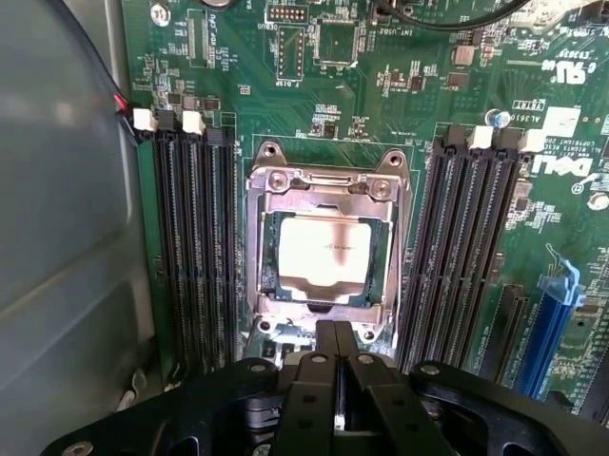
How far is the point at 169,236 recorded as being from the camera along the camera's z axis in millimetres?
185

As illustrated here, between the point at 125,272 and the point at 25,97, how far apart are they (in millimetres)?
91

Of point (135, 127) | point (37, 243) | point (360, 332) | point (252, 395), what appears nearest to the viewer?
point (252, 395)

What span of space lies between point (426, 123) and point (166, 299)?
159 millimetres

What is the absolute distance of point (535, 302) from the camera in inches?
7.43

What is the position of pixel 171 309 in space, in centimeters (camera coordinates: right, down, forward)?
(-7.3, 4.2, 20.5)

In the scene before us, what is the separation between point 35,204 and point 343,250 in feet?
0.40

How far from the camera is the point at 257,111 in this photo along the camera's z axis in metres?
0.17

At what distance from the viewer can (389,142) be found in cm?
16.5

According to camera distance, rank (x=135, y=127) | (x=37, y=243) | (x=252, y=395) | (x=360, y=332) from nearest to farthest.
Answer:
(x=252, y=395) < (x=37, y=243) < (x=135, y=127) < (x=360, y=332)

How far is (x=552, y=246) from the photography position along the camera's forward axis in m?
0.18

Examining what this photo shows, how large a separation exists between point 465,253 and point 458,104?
6.9 centimetres

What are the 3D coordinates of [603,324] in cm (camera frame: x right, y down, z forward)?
(15.4, 4.7, 19.0)

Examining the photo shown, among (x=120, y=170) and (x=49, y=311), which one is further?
(x=120, y=170)

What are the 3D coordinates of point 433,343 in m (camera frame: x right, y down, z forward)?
(0.069, 0.059, 0.198)

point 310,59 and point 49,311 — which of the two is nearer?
point 49,311

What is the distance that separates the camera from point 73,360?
0.489 feet

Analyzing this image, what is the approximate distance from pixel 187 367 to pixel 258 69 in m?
0.17

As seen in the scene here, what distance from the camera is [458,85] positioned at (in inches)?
6.05

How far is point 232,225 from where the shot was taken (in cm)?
18.2

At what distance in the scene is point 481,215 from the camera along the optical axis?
0.556 ft

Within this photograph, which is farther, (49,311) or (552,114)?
(552,114)

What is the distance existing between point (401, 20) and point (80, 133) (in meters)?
0.13
